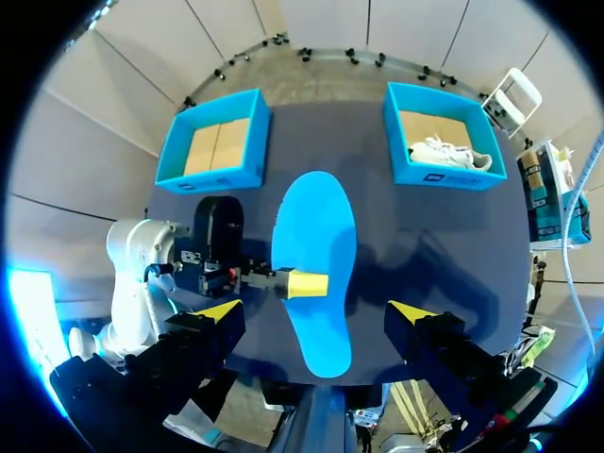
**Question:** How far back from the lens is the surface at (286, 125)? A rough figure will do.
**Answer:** 62 cm.

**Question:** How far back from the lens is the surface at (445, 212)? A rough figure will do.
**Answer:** 53 cm.

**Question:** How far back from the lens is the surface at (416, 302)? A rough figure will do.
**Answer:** 51 cm.

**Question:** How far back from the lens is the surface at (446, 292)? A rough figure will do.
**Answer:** 50 cm.

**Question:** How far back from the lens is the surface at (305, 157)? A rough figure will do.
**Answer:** 59 cm.

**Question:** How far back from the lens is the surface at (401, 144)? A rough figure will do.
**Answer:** 45 cm.

